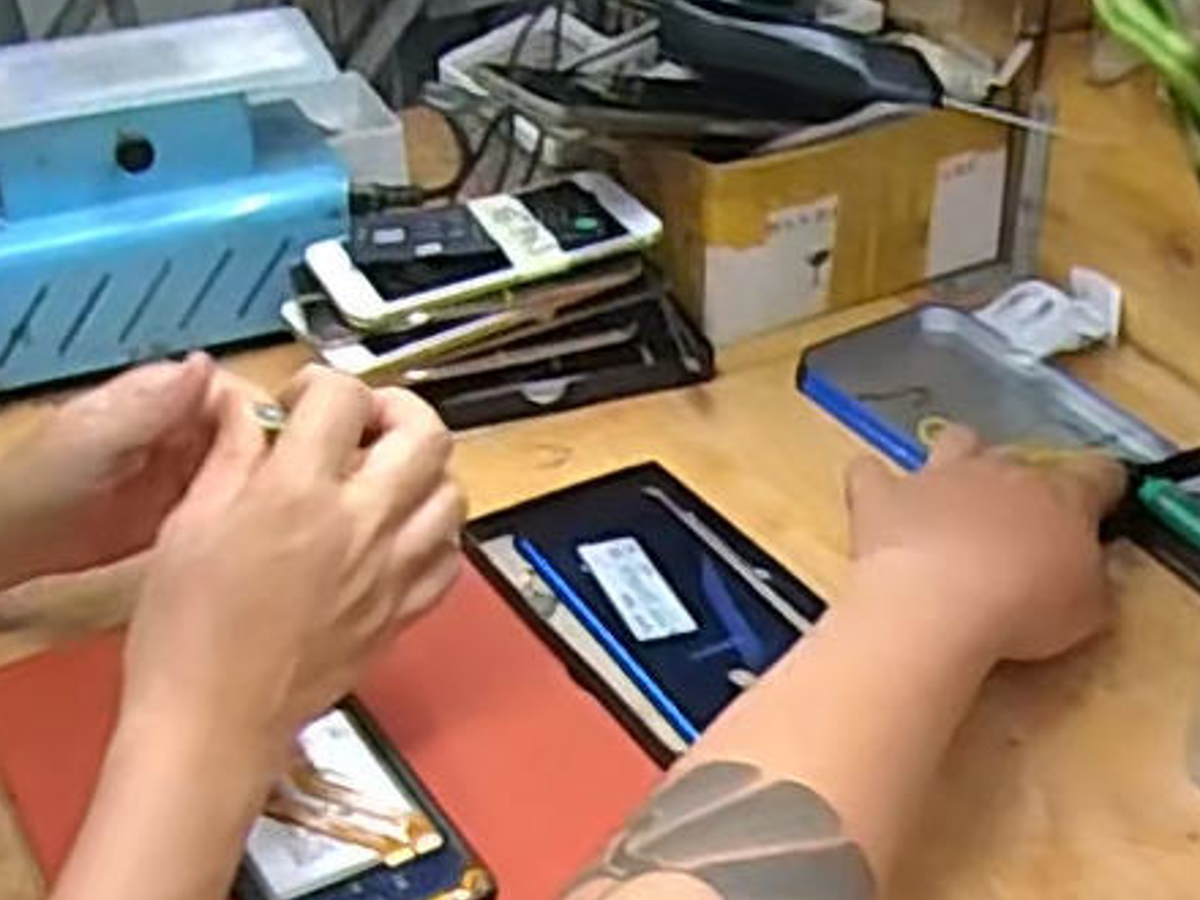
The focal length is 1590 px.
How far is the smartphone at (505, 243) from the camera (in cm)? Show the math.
Edge pixels: (320, 294), (632, 196)
Physical span across the line of sight ~ 15.2 cm
Span in pixels = sqrt((632 - 320)**2 + (294 - 196)**2) = 327 px
Distance from the camera = focal length * physical span / span in pixels = 1590 * 15.2 / 327 = 73.9 cm
